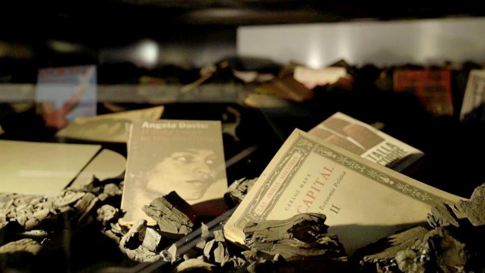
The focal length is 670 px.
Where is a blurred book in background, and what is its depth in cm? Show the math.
Location: (108, 125)
Endpoints: (55, 135), (161, 113)
Apparent span = sqrt((161 - 55)**2 + (135 - 113)**2) = 108 px
True span ~ 16.1 cm
Depth = focal length * true span / apparent span = 670 * 16.1 / 108 = 99.9 cm
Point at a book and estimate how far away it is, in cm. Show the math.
Location: (335, 193)
Endpoints: (252, 187), (458, 199)
Apparent span = sqrt((458 - 252)**2 + (199 - 187)**2) = 206 px
True span ~ 22.6 cm
Depth = focal length * true span / apparent span = 670 * 22.6 / 206 = 73.5 cm
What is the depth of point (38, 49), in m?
1.19
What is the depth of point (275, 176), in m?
0.76
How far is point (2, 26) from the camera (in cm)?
105.3
